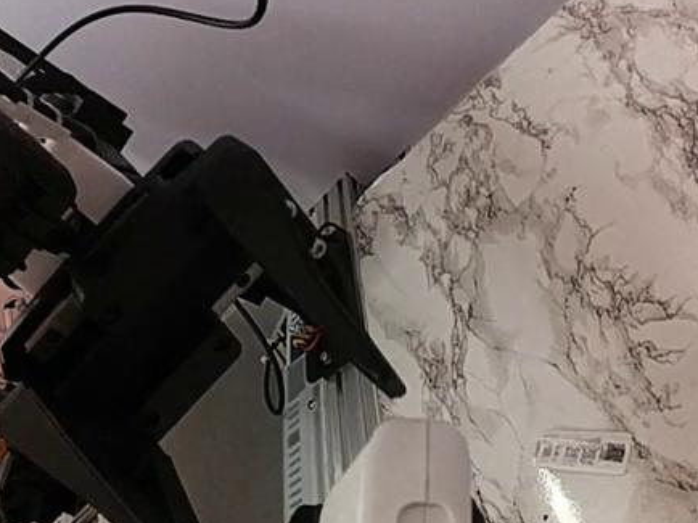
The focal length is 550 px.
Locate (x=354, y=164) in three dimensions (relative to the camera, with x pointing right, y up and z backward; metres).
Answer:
(0.007, 0.128, -0.731)

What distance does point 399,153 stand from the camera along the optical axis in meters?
0.714

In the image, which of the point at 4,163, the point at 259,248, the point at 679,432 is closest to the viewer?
the point at 4,163

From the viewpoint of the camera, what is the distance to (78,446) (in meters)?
0.137

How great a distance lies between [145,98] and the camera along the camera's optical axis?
0.657 metres

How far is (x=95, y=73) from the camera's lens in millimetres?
624

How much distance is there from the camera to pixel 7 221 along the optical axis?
0.119 meters

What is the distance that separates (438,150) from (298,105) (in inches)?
7.75

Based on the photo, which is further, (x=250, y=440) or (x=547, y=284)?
(x=250, y=440)

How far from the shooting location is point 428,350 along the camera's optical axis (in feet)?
1.416

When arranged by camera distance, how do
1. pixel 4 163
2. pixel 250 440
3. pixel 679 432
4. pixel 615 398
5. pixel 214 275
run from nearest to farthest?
pixel 4 163 → pixel 214 275 → pixel 679 432 → pixel 615 398 → pixel 250 440

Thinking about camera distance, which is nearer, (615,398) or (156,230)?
(156,230)

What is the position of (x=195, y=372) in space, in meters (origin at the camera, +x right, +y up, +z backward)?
(-0.055, -0.039, -0.189)

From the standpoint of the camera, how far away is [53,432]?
0.451 ft

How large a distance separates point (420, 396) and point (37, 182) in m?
0.339

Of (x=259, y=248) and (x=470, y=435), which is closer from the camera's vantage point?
(x=259, y=248)

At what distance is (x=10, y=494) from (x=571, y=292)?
3.190m

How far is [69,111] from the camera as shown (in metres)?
0.257

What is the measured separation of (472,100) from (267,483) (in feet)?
1.485

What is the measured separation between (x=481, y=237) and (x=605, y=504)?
0.824 ft

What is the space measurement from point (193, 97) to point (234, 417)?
1.300 feet

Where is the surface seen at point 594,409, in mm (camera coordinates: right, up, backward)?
(139, -85, -288)

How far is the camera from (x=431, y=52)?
63.4 centimetres
